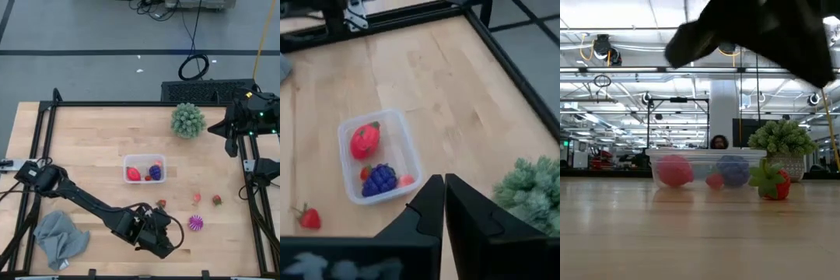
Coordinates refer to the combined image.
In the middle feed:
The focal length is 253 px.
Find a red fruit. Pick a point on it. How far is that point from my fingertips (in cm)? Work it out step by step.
Where the fingertips would meet: pixel (442, 184), depth: about 10.9 cm
Red fruit: pixel (364, 140), depth: about 45.0 cm
Ahead = object depth - fingertip depth = 45.0 - 10.9 = 34.1 cm
Right of the fingertips: about -10.6 cm
Down from the fingertips: about -2.0 cm
Distance = sqrt(ahead^2 + right^2 + down^2) = sqrt(34.1^2 + (-10.6)^2 + (-2.0)^2) = 35.8 cm
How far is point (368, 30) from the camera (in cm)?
69.8
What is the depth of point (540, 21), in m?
2.150
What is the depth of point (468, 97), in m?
0.551
